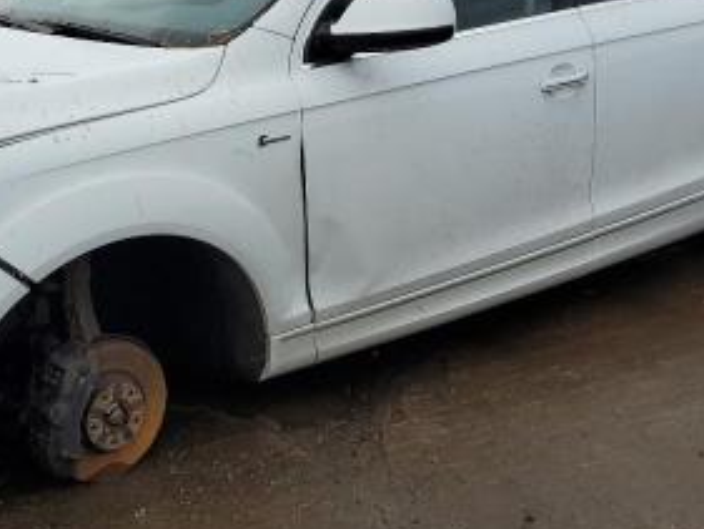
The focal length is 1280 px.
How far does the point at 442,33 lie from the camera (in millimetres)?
3603

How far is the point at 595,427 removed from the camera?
412cm

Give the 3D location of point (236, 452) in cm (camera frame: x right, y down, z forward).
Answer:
(-35, 56, 384)

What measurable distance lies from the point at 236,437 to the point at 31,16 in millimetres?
1534

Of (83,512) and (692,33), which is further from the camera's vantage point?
(692,33)

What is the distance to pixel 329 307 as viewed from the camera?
149 inches

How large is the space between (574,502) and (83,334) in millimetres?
1432

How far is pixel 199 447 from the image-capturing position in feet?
12.7

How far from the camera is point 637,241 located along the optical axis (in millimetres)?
4857

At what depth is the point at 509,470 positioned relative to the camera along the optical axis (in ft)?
12.5

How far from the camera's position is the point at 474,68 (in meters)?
4.04

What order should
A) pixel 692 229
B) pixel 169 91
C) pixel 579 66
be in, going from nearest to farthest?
1. pixel 169 91
2. pixel 579 66
3. pixel 692 229

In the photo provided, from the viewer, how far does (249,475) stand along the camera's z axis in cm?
371

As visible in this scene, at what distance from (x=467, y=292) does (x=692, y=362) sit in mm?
976

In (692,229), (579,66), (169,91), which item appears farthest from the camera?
(692,229)

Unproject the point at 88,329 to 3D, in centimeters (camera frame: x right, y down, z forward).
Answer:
(-72, 18, 346)

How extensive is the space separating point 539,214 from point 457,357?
0.62m

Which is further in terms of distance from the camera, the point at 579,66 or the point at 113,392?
the point at 579,66

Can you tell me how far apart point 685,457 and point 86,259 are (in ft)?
6.16

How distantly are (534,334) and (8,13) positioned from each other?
7.35 feet

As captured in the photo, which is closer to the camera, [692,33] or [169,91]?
[169,91]

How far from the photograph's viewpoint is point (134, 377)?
3.57 meters

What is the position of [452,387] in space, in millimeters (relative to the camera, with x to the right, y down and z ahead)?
(331, 410, 4373)
